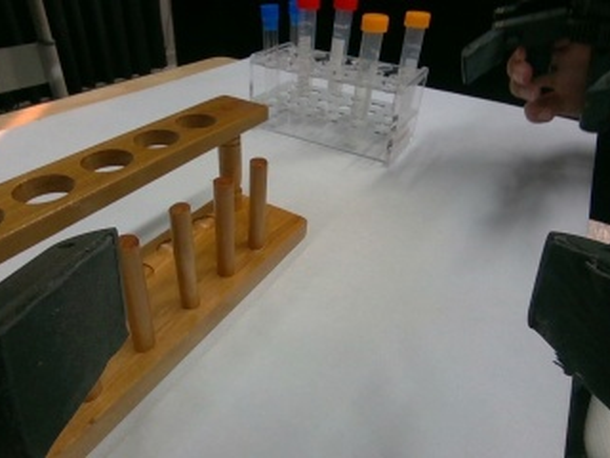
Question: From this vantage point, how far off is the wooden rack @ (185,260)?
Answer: Around 18.7 cm

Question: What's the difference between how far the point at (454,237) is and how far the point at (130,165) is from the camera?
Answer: Around 12.3 cm

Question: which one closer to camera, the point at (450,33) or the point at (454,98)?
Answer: The point at (454,98)

